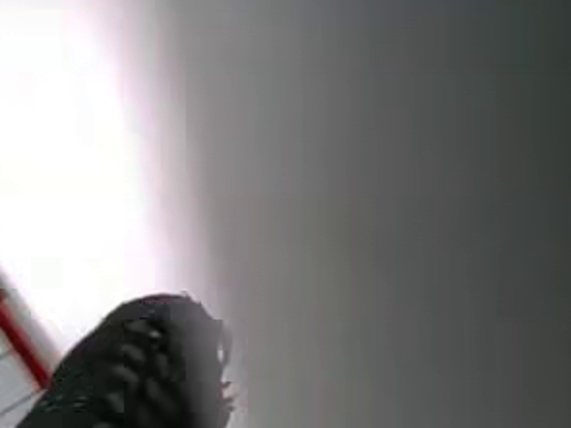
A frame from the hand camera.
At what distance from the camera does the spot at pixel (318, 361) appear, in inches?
Roughly 2.0 inches.
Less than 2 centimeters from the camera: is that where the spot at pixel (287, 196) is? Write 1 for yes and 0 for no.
0
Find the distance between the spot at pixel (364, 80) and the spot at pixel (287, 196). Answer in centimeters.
Roughly 0.9 centimeters.
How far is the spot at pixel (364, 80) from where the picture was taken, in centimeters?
Roughly 4.3 centimeters.
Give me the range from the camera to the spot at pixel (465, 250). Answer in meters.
Roughly 0.043 meters.
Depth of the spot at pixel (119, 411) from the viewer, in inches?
Roughly 2.8 inches.
